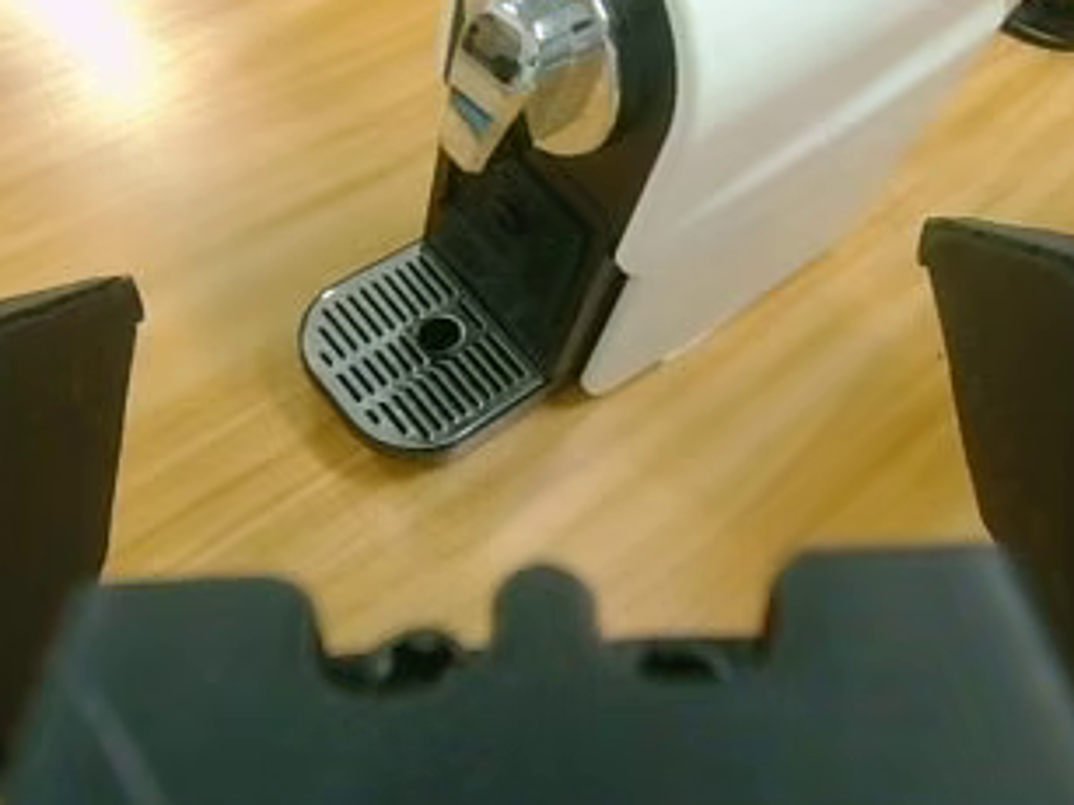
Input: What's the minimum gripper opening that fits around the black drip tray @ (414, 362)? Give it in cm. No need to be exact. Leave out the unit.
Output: 8
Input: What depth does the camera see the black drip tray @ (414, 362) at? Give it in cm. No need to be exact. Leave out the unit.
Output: 41
